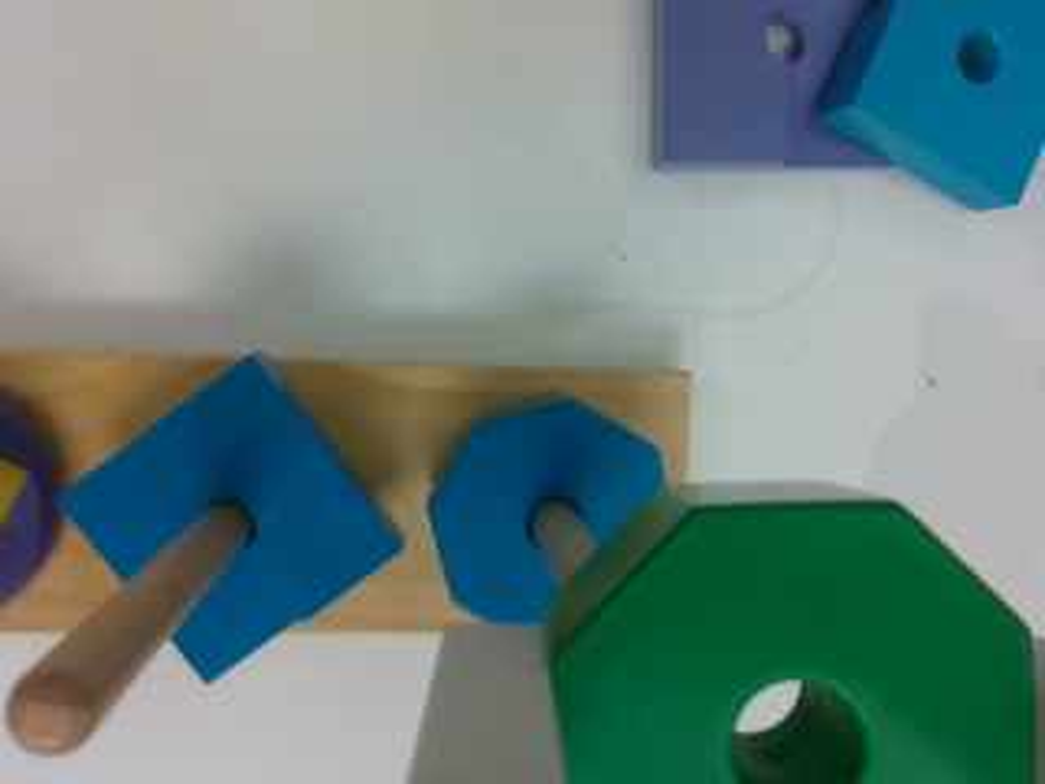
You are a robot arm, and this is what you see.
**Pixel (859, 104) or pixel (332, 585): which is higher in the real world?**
Pixel (332, 585)

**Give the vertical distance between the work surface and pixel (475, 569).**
1.8 inches

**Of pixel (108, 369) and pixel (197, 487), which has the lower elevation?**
Pixel (108, 369)

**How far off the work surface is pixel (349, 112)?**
0.0 inches

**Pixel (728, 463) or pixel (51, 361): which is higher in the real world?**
Pixel (51, 361)

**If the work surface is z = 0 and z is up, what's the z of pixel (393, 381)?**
0.8 inches

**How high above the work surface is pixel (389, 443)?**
0.8 inches

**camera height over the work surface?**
13.1 inches

